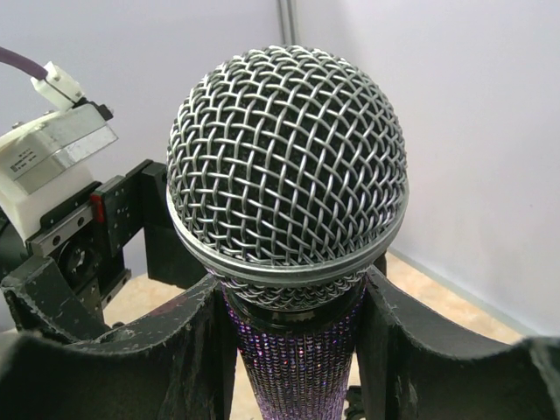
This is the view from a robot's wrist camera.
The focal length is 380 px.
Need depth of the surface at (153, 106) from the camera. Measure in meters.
Around 0.747 meters.
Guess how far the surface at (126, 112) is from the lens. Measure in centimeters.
Around 72.6 centimeters.
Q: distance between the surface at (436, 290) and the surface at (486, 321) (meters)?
Around 0.097 meters.
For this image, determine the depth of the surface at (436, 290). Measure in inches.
Around 25.2 inches.
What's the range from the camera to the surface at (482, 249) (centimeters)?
Around 59.1 centimeters.
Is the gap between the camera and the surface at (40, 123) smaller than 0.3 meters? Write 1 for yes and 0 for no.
1
